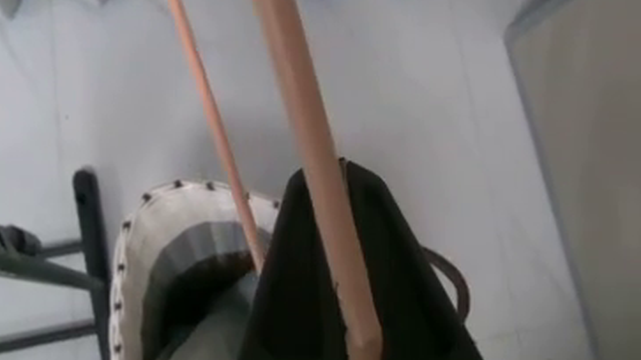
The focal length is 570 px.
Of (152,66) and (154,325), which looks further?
(152,66)

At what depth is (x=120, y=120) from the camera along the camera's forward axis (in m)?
1.038

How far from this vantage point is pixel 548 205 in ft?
3.894

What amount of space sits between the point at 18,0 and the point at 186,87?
13.43 inches

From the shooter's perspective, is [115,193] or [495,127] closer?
[115,193]

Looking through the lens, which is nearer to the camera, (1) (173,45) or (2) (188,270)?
(2) (188,270)

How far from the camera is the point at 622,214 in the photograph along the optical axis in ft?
3.400

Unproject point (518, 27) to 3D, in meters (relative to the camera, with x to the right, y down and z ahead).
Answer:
(0.401, -0.311, 1.204)

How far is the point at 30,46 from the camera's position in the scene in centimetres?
102.6

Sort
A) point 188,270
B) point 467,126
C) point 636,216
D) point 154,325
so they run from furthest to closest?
point 467,126, point 636,216, point 188,270, point 154,325

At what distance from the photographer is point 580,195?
1118 millimetres

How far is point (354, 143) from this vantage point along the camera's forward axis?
112.8cm

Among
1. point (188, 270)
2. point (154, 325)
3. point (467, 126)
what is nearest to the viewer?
point (154, 325)

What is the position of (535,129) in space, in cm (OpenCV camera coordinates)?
(43.6, -10.2, 120.0)

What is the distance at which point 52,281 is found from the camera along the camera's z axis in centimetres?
61.8

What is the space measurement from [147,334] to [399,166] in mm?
622

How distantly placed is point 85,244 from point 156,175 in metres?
0.175

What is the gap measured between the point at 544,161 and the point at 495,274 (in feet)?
0.835

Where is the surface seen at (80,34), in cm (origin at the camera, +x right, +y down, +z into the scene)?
(-45.2, -27.3, 105.0)

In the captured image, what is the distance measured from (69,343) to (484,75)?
0.958 meters

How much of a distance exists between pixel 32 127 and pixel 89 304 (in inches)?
13.19

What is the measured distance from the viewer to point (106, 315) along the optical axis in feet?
3.110

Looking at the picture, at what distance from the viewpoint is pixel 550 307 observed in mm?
1144
